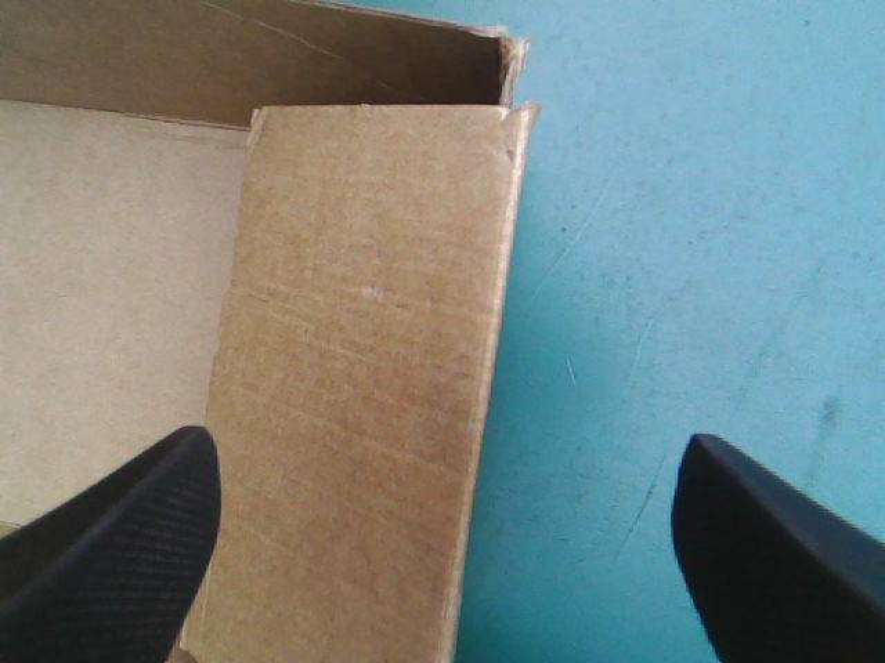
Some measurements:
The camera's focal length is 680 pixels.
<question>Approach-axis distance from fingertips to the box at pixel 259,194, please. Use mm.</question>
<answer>89 mm</answer>
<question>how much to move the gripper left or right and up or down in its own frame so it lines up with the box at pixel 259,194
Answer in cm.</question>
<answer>left by 5 cm and up by 3 cm</answer>
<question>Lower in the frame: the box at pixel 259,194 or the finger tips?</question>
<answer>the finger tips</answer>
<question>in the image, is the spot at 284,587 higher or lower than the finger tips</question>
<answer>lower</answer>
